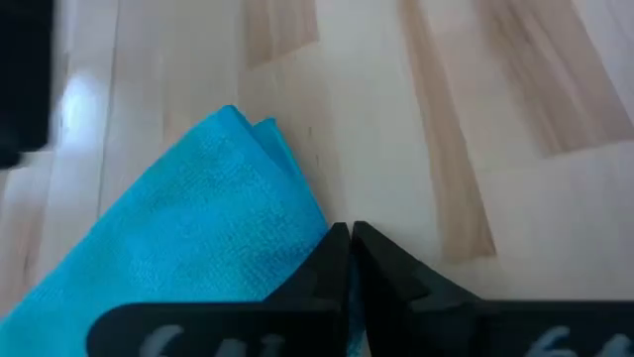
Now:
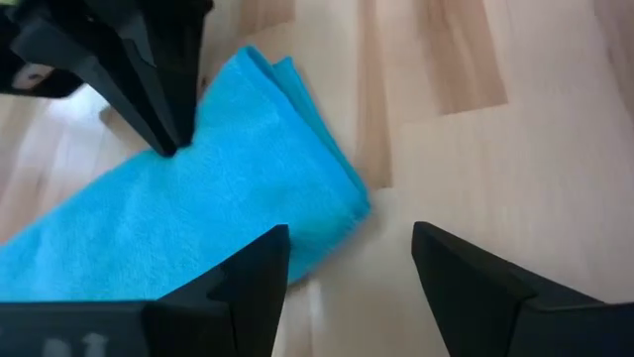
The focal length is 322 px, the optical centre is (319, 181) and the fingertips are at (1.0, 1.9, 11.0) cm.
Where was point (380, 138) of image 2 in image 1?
[466, 187]
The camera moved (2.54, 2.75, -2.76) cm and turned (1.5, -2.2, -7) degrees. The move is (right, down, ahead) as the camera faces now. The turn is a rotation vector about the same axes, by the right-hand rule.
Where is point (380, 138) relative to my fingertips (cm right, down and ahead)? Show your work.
Match in image 1: (466, 187)
Lens distortion: small
Without the rotation = (466, 187) rotated by (-1.5, 2.2, 7) degrees = (479, 215)
Parallax in x = 479 − 380 = 99 px
Pixels from centre = 479 − 319 = 160 px
Depth = (focal length × move right − pixels from centre × move ahead) ÷ parallax = (322 × 2.54 − 160 × (-2.76)) ÷ 99 = (817.88 − (-441.6)) ÷ 99 = 1259.48 ÷ 99 = 12.7 cm
Right of the camera = (x − centre x) × depth ÷ focal length = (380 − 319) × 12.7 ÷ 322 = 2.4 cm
Down from the camera = (y − centre y) × depth ÷ focal length = (138 − 181) × 12.7 ÷ 322 = -1.7 cm
Offset = (right, down, depth) − fingertips = (2.4, -1.7, 12.7) − (1.0, 1.9, 11.0) = (1.4, -3.6, 1.7) cm
Is that point where the fingertips would close? no
